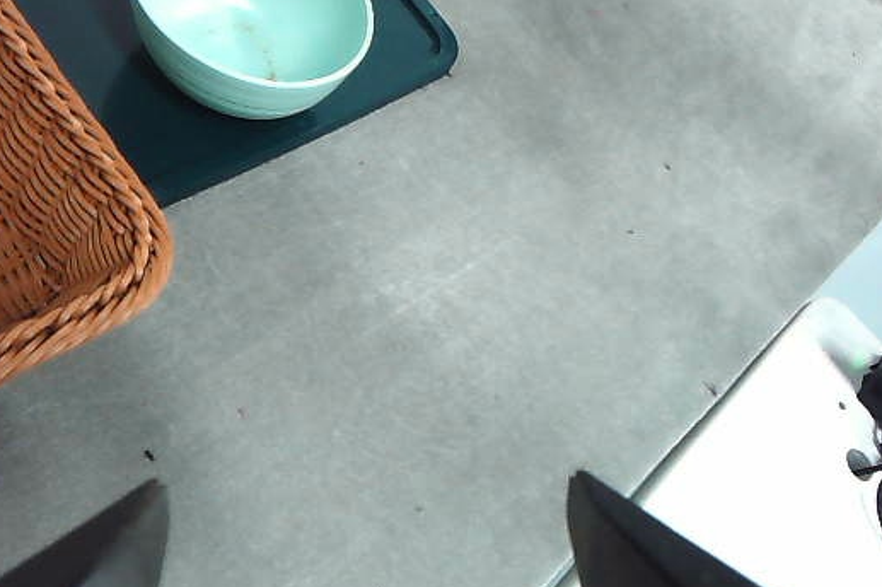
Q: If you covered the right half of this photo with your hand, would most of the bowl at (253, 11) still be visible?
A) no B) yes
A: B) yes
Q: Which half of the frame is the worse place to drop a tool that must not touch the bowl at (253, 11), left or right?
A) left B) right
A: A) left
